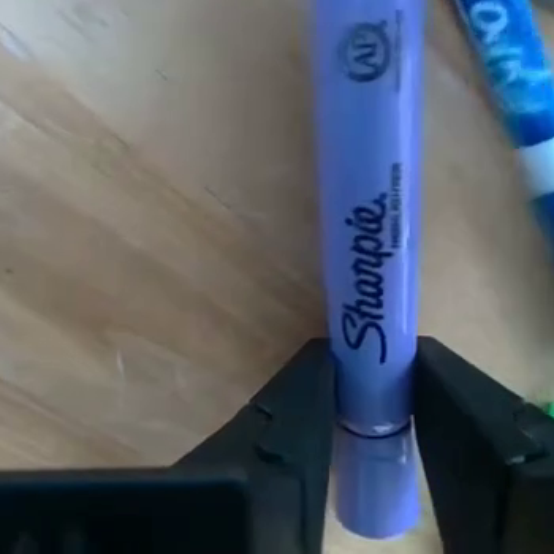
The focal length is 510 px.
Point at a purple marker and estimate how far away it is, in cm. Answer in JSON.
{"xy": [368, 15], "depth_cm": 7.2}
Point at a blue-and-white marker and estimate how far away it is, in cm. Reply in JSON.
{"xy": [546, 133], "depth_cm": 9.1}
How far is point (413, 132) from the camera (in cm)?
8.1
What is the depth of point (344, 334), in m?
0.09
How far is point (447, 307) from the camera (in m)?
0.11
